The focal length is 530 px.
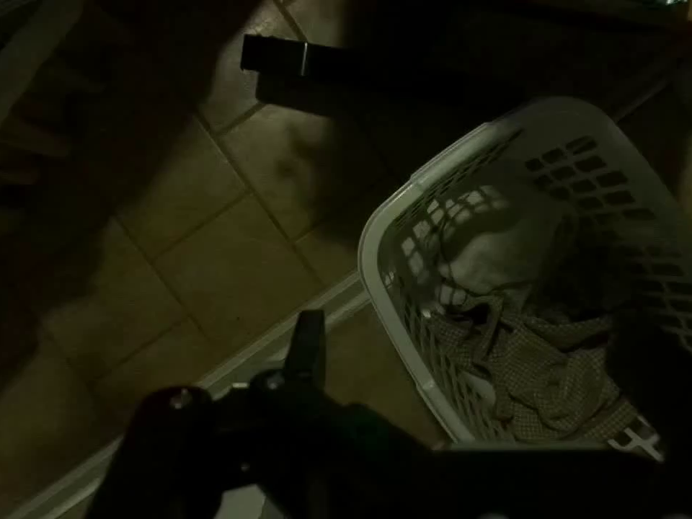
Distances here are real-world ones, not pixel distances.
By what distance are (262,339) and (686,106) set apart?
108.9 cm

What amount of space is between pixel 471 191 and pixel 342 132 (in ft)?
1.743

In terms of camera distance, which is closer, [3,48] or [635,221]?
[635,221]

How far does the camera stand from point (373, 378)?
101.2 cm

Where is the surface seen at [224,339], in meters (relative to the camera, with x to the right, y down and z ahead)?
(-0.324, 0.214, 1.430)

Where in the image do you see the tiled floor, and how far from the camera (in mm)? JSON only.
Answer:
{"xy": [229, 267], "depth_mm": 1411}

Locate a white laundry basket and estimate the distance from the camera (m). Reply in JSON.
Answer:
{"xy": [373, 247], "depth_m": 0.703}

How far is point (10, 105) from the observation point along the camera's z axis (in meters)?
1.060

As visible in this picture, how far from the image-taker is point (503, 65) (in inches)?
46.11

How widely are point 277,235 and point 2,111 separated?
2.078 feet

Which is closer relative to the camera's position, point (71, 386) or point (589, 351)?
point (589, 351)

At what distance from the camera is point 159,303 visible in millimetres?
1429

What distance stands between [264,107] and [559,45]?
2.342ft

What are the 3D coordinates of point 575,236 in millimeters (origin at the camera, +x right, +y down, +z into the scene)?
(399, -39, 903)

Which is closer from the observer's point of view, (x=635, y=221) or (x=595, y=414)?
(x=635, y=221)

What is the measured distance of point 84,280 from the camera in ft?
4.686

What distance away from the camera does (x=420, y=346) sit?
79.8 cm

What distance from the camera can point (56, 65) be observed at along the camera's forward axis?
116.9cm

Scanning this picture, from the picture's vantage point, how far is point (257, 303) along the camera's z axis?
1.418 m
